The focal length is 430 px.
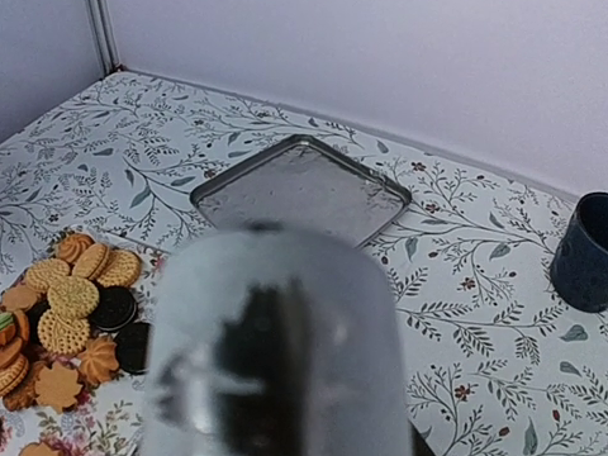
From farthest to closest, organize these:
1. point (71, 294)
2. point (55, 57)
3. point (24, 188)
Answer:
point (55, 57), point (24, 188), point (71, 294)

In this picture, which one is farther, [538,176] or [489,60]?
[538,176]

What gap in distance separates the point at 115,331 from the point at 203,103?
41.2 centimetres

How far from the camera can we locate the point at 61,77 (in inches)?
28.10

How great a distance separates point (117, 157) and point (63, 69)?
0.345 meters

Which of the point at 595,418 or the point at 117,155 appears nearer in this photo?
the point at 595,418

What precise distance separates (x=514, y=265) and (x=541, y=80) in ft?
0.719

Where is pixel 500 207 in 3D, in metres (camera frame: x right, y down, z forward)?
(0.227, -0.022, 0.463)

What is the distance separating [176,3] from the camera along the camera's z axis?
0.623 meters

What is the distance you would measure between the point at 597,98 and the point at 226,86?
55.8 cm

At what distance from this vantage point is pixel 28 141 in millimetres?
588

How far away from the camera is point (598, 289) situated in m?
0.328

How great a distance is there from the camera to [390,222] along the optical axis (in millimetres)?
443

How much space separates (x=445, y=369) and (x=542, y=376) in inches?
3.50

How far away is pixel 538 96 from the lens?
1.455ft

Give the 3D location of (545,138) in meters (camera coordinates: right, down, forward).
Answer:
(0.301, -0.107, 0.472)

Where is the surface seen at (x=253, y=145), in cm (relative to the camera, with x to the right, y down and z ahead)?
(-6.5, -10.8, 55.3)

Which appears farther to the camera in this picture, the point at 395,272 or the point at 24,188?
the point at 24,188

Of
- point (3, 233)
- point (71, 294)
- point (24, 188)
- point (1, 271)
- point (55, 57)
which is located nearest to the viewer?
point (71, 294)

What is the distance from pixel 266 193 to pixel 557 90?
1.194 feet

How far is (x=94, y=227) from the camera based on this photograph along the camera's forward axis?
1.463 feet

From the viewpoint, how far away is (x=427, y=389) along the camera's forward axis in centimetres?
31.7

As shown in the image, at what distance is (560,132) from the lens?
45.4 cm
